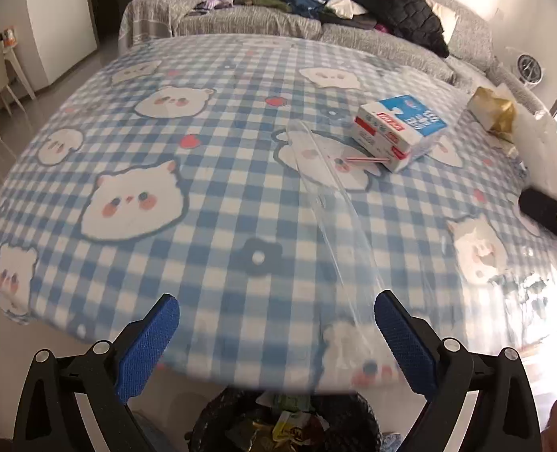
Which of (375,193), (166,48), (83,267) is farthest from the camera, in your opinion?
(166,48)

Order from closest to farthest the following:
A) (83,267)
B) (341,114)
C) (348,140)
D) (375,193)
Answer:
(83,267)
(375,193)
(348,140)
(341,114)

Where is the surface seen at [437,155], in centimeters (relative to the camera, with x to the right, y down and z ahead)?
(20.3, -9.1, 25.6)

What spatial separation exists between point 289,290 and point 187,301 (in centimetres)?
6.7

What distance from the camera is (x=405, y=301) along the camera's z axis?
0.518ft

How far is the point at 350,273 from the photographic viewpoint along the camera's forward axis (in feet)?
0.546

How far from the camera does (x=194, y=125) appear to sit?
0.234 metres

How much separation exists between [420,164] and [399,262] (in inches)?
5.33

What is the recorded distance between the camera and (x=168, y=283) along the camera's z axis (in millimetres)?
150

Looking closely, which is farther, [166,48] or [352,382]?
[166,48]

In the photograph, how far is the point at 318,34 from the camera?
2.484 feet

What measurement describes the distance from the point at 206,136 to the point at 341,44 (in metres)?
0.910

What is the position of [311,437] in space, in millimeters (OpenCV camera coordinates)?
(73, 452, 375)

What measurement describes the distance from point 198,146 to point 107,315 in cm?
16.8

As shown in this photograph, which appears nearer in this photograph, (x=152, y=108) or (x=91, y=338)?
(x=91, y=338)

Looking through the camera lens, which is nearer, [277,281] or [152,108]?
[277,281]

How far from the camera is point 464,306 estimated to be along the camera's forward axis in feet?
0.516

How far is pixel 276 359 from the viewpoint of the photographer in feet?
0.436

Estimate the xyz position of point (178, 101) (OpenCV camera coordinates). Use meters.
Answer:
(-0.123, -0.155, 0.259)

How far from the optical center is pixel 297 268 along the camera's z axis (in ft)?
0.542

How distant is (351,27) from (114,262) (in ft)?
3.830

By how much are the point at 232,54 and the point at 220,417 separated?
1.927 ft

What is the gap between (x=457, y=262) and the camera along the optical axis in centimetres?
17.9
